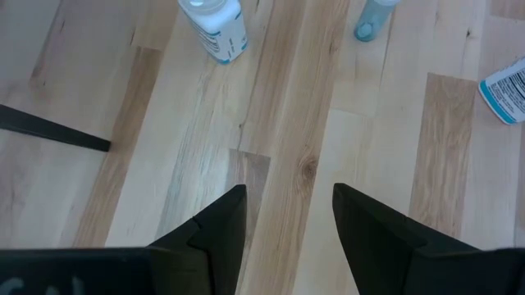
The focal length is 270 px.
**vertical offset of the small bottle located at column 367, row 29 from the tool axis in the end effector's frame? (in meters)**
0.078 meters up

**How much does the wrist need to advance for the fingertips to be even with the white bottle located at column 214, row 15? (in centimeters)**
13.0 centimeters

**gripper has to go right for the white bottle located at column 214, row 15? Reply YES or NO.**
NO

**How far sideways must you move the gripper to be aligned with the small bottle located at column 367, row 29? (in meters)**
0.086 meters to the right

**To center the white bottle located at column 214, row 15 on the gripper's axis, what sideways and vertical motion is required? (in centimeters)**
4.9 centimeters to the left, 8.4 centimeters up

